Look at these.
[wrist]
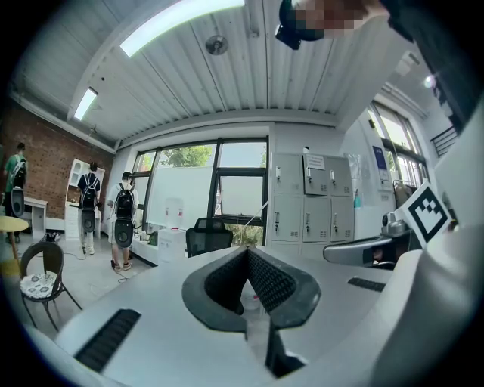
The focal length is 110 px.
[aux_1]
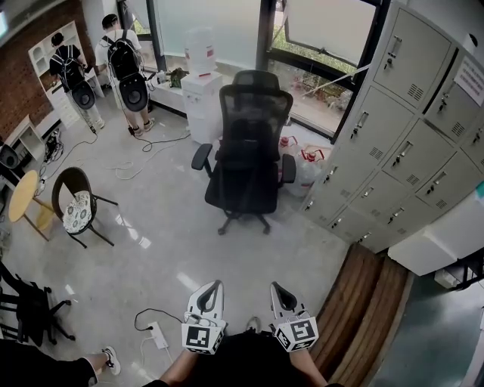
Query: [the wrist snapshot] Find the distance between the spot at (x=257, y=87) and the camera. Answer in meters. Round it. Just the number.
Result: 1.3
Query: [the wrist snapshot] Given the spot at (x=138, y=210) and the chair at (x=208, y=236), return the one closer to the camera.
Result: chair at (x=208, y=236)
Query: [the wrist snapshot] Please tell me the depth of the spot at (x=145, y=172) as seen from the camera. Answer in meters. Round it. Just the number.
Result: 2.4
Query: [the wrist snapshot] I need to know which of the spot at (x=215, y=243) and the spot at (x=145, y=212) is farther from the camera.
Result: spot at (x=145, y=212)
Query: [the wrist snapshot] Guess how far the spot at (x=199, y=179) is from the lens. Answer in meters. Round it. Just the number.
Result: 2.0
